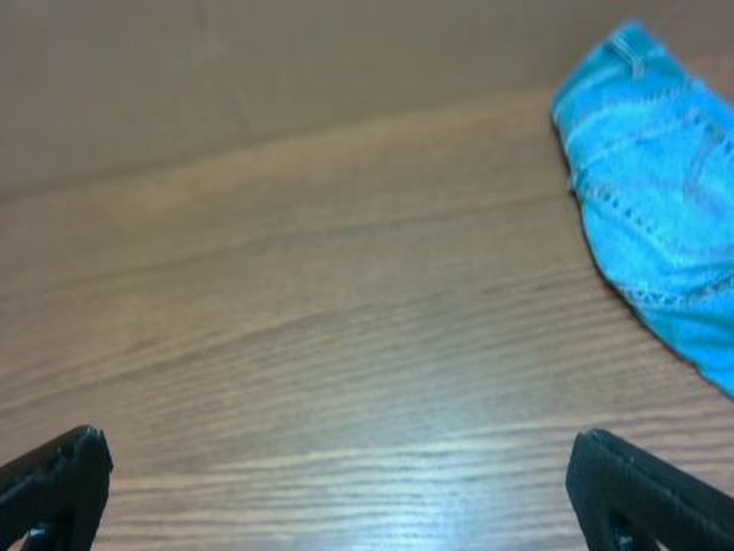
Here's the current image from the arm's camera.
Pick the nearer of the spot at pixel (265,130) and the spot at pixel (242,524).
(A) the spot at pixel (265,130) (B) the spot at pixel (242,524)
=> B
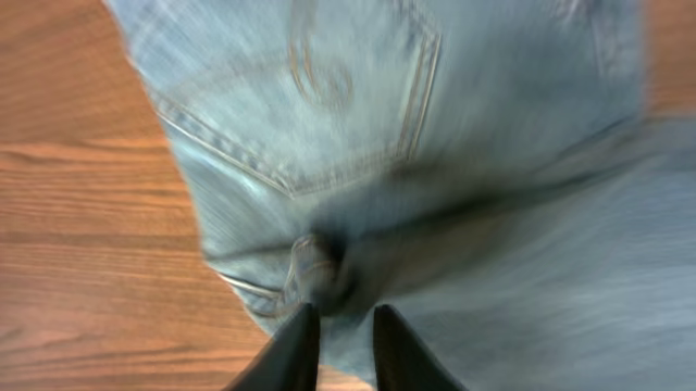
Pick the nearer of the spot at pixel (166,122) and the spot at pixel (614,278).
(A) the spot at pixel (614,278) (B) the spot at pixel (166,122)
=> A
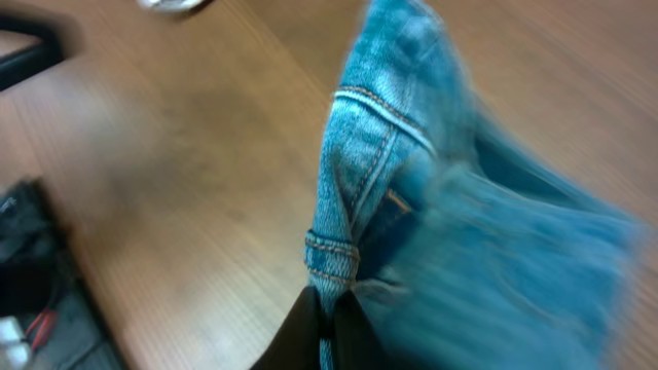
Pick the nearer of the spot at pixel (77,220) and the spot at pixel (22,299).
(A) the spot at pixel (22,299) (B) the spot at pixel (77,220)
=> A
